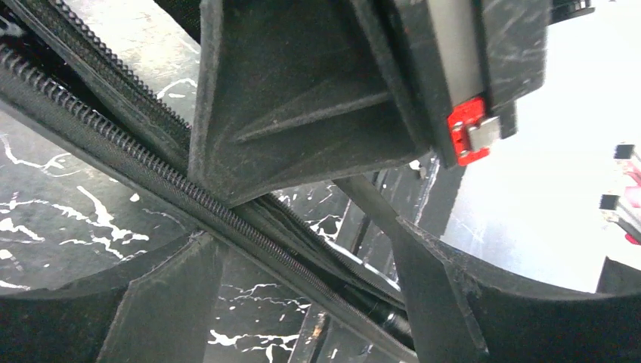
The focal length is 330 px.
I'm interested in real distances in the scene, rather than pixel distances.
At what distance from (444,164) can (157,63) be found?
262 mm

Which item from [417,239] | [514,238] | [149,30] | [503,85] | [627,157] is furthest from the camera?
[627,157]

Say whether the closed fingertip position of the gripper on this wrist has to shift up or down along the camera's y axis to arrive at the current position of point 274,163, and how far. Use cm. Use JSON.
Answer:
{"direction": "up", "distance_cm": 2.4}

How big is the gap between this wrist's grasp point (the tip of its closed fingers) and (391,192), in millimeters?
259

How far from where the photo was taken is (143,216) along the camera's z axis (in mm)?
269

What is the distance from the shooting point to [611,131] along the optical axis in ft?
2.04

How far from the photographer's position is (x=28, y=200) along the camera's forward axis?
233 millimetres

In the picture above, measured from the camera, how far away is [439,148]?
0.08 meters

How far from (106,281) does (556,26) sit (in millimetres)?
673

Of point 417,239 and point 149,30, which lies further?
point 149,30

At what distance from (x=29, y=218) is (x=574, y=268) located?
0.79 m

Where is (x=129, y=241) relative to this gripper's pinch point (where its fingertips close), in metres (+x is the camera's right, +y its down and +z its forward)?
(-0.148, 0.029, 0.116)

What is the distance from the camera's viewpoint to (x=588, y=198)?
0.60 metres

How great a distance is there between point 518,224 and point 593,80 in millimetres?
313

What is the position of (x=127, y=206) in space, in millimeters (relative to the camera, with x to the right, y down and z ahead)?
(-151, 17, 263)

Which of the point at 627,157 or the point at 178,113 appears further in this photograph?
the point at 627,157

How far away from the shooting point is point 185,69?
275mm

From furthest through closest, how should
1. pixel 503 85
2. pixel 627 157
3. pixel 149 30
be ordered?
pixel 627 157 → pixel 149 30 → pixel 503 85

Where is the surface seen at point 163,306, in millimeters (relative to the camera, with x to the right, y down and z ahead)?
(-39, 32, 85)

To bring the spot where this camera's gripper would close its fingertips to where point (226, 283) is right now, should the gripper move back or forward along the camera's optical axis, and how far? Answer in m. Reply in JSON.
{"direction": "forward", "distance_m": 0.154}

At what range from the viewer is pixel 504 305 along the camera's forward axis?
0.202ft

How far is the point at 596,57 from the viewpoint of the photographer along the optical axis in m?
0.57

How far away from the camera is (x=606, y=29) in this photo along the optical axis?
0.58 metres

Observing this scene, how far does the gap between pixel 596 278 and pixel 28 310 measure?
0.86 metres

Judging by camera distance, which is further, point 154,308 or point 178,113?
point 178,113

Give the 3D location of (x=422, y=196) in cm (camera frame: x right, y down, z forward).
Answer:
(13.6, 1.4, 41.1)

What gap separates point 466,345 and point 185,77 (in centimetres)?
27.7
